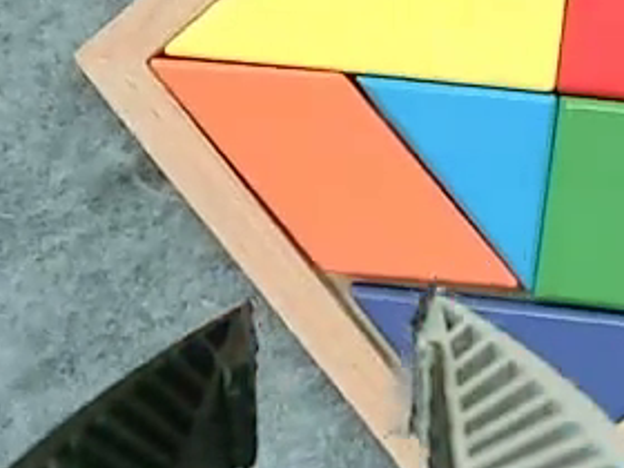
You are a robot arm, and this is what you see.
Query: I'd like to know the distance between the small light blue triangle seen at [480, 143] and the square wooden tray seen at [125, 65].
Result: 6.4 centimeters.
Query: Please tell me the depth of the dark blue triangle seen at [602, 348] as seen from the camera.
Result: 17.4 centimeters.
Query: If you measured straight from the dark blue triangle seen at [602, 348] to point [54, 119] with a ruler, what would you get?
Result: 10.8 centimeters.
